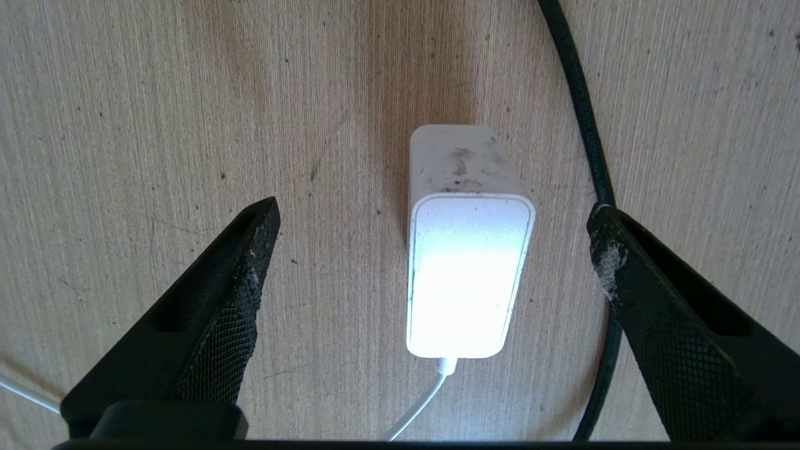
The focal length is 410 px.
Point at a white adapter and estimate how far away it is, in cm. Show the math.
Position in the image: (470, 207)
Endpoints: (409, 240), (528, 242)
Span in pixels = √((528 - 409)² + (242 - 240)²) = 119 px
Real span ≈ 2.8 cm
Depth = focal length · real span / span in pixels = 410 · 2.8 / 119 = 9.6 cm
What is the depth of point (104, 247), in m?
0.160
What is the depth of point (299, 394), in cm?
18.1
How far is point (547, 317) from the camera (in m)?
0.167
